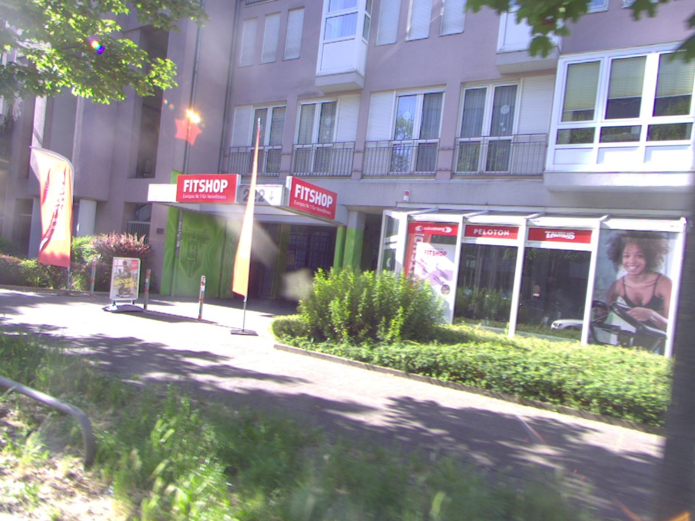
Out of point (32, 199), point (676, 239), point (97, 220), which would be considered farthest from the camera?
point (32, 199)

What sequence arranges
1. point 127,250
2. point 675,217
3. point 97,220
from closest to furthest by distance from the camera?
1. point 675,217
2. point 127,250
3. point 97,220

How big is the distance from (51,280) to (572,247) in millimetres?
12682

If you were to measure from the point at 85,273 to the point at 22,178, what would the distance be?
398 inches

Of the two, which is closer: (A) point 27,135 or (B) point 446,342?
(B) point 446,342

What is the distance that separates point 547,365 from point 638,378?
3.32ft

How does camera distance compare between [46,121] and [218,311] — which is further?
[46,121]

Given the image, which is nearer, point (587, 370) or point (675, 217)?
point (587, 370)

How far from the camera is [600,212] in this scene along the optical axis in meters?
11.0

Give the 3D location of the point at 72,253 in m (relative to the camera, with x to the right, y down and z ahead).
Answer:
(-8.60, -0.20, 16.00)

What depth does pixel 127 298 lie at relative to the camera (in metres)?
11.0

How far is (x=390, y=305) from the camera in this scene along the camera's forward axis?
764 cm

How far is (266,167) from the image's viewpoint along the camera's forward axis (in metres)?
16.5

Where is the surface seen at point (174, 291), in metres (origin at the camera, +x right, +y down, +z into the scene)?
(-5.42, 0.95, 15.86)

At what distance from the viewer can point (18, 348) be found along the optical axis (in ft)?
18.8

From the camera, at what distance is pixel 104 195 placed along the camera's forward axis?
17.4 m

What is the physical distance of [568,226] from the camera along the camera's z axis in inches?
381

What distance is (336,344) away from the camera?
309 inches

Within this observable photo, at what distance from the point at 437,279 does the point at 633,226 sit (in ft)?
13.1

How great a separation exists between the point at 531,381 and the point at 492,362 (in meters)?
0.53

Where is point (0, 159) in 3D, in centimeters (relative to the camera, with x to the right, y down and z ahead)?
(-1439, -399, 2151)

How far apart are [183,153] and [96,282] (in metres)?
5.28

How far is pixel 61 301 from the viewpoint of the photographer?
1192cm
